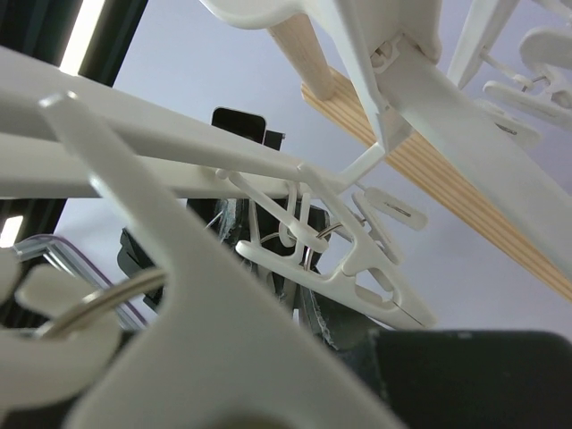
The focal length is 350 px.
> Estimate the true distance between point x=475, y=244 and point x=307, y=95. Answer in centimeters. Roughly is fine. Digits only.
31
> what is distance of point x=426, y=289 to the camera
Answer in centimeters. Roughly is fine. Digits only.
52
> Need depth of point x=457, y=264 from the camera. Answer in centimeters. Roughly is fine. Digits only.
50
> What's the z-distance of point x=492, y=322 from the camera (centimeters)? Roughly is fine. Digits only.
49
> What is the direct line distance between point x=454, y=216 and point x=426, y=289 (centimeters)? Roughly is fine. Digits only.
12
